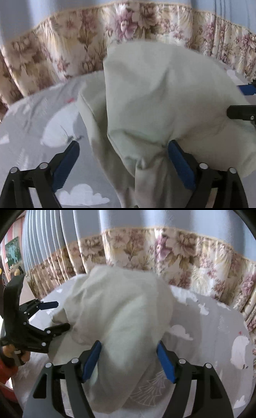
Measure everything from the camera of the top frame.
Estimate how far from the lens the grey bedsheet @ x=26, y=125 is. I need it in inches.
9.3 inches
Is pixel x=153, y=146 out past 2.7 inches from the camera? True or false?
true
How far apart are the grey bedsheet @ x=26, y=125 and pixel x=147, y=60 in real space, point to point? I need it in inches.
13.3 inches
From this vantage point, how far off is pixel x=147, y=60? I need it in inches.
5.1 inches
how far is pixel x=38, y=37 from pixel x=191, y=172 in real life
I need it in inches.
21.8 inches
